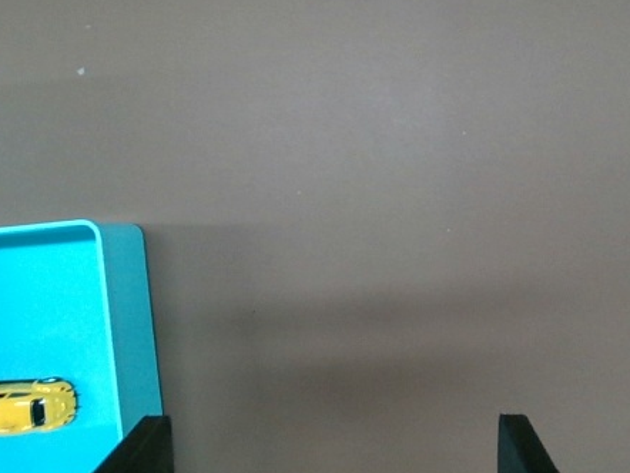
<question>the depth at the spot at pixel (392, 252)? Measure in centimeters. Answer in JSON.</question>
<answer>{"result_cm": 52.2}</answer>
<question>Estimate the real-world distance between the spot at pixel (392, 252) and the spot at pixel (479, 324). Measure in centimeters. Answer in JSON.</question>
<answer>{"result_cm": 10.9}</answer>
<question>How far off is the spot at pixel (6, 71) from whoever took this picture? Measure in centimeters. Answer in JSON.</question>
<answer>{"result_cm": 54.1}</answer>
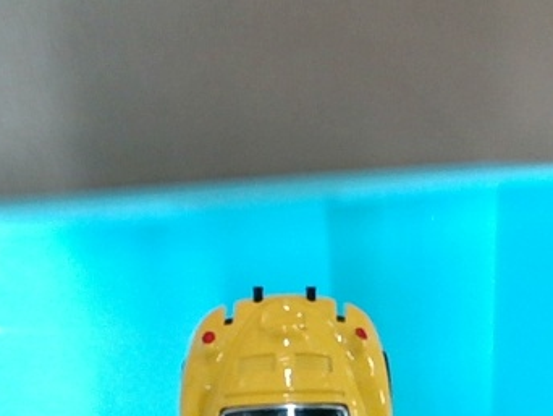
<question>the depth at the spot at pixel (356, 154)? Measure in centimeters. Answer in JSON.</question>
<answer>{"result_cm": 31.4}</answer>
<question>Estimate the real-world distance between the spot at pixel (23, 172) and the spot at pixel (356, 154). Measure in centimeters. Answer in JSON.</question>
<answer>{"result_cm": 15.3}</answer>
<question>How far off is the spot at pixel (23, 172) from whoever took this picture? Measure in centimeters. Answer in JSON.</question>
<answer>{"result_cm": 27.3}</answer>
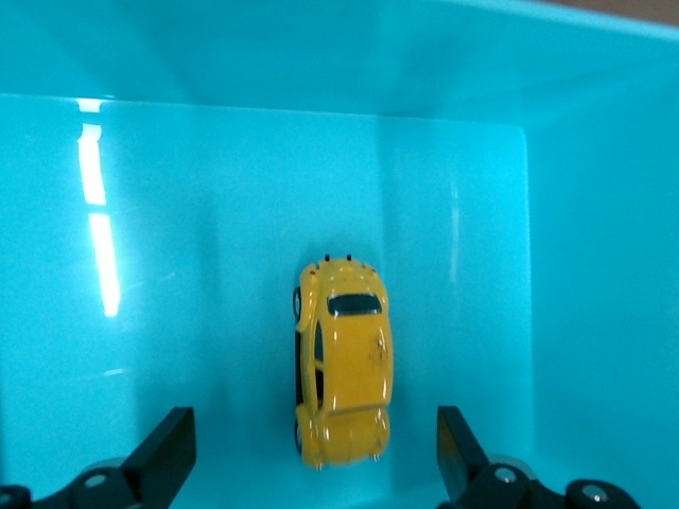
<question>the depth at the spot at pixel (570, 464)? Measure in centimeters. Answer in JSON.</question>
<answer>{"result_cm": 24.1}</answer>
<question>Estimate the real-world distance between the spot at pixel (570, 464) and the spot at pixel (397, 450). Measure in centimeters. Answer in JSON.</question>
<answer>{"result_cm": 10.6}</answer>
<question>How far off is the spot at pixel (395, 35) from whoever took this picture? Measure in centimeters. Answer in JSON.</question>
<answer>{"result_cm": 13.9}</answer>
